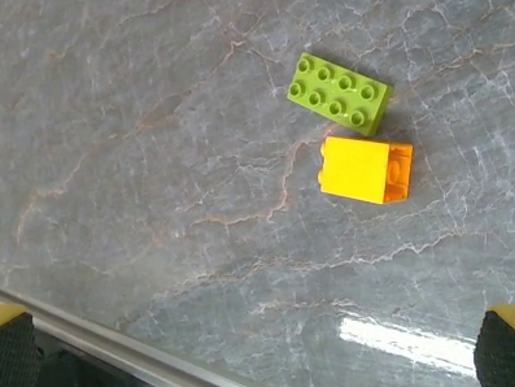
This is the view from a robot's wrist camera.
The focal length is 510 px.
Is the 2 inches opening of the gripper too small for the small orange brick @ (365, 172)? Reply YES or NO. NO
So if the small orange brick @ (365, 172) were to go to where the loose green brick @ (340, 90) is, what's that move in the camera's left/right, up/down and forward/back? I need it in inches. Left by 0.3 inches / up by 1.8 inches / forward by 1.3 inches
